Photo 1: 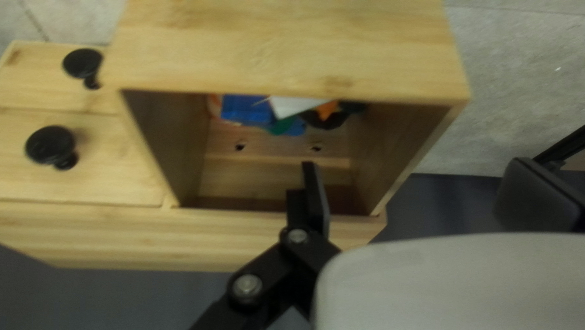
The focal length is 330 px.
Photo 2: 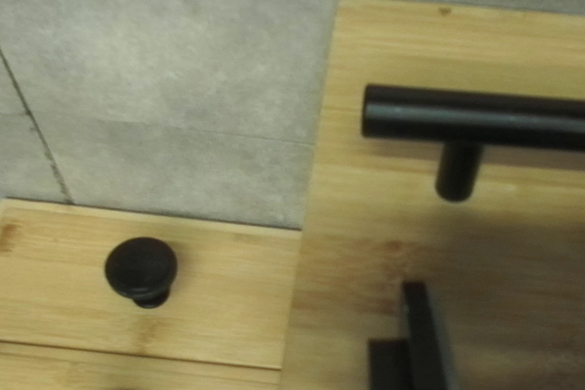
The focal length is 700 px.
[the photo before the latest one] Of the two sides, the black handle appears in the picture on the left.
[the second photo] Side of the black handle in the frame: left.
